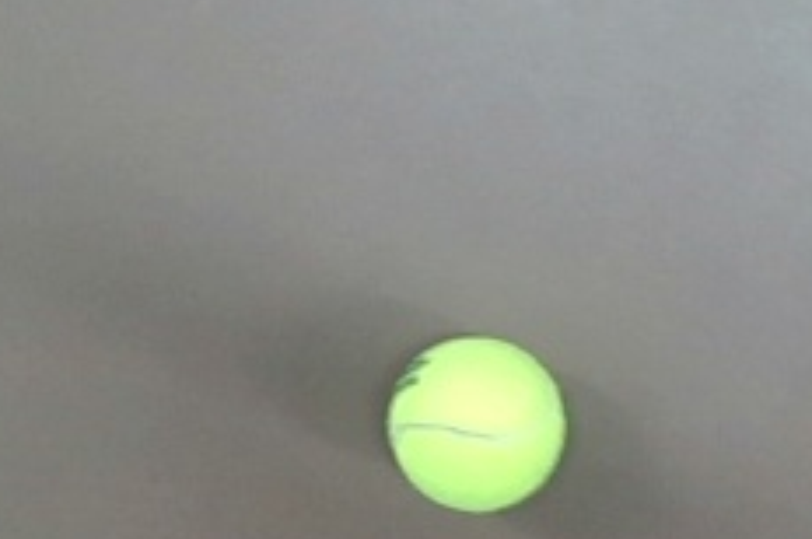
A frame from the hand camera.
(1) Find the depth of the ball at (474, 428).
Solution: about 47.4 cm
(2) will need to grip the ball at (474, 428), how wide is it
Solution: about 6.5 cm
